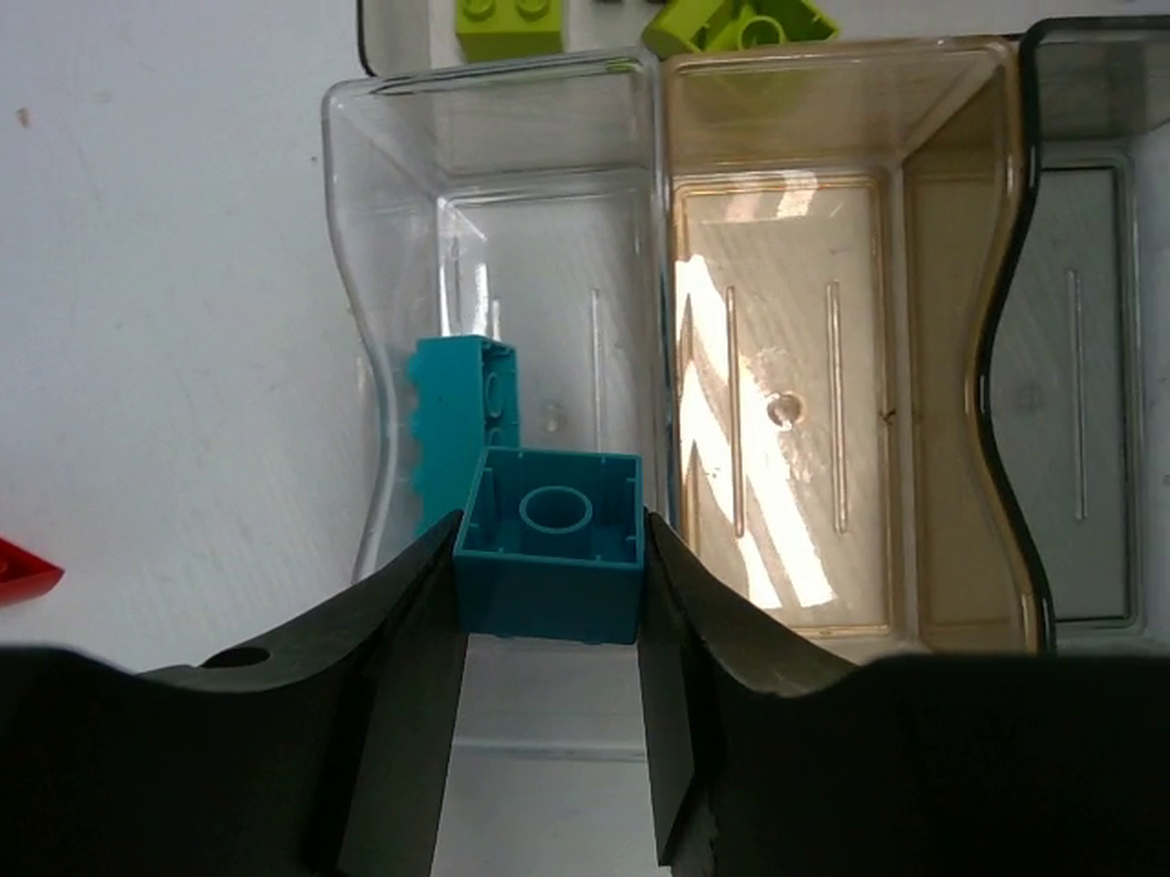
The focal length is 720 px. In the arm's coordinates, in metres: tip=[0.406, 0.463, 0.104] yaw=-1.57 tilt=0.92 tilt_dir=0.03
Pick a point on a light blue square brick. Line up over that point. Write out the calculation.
Light blue square brick: pixel (547, 519)
Going straight down, the gripper lands at: (555, 528)
Error right in the image ≈ -0.001 m
Error up in the image ≈ 0.002 m
Image right, in the arm's axes = (cos(yaw), sin(yaw)) = (cos(-1.57), sin(-1.57)) = (0.001, -1.000)
Image up, in the arm's axes = (-sin(yaw), cos(yaw)) = (1.000, 0.001)
Move = error right * image right + error up * image up = -0.001 * (0.001, -1.000) + 0.002 * (1.000, 0.001) = (0.002, 0.001) m
Target = tip + move = (0.406, 0.463) + (0.002, 0.001) = (0.408, 0.464) m
Length of the move = sqrt(0.002^2 + 0.001^2) = 0.002 m
Lined up to begin with (within 0.02 m)? 0.002 < 0.02, so yes
